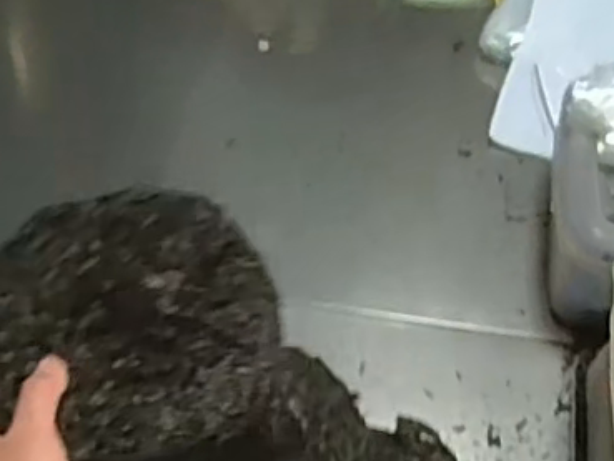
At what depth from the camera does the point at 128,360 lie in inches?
23.71

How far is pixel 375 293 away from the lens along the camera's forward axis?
108.7cm

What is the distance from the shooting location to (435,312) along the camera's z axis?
3.505 feet

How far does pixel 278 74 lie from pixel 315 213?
0.31 meters

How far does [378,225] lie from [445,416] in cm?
27.7

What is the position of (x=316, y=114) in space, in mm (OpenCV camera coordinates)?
(16, -162, 1320)

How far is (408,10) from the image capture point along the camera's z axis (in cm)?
149.5

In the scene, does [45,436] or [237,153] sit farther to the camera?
[237,153]

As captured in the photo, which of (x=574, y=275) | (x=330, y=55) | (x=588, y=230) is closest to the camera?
(x=588, y=230)

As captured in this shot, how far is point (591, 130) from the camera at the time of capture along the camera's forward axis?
3.373 feet

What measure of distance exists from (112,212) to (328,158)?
23.74 inches

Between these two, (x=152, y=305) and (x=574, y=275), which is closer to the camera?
(x=152, y=305)

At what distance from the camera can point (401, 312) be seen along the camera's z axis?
42.09 inches

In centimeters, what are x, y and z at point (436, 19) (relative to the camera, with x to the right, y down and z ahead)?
(20.5, -33.0, 147.2)

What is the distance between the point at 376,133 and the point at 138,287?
28.58 inches

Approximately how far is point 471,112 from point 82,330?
31.98 inches

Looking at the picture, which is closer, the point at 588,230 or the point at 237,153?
the point at 588,230

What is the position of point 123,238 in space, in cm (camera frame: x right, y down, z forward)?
(-12.5, 0.6, 65.9)

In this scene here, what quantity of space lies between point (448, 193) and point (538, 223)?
0.12 meters

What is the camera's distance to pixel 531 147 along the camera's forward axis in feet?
4.04

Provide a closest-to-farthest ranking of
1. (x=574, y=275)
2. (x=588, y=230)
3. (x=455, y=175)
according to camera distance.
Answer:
(x=588, y=230)
(x=574, y=275)
(x=455, y=175)

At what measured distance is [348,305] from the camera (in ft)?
3.52

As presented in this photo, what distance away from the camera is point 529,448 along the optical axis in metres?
0.97
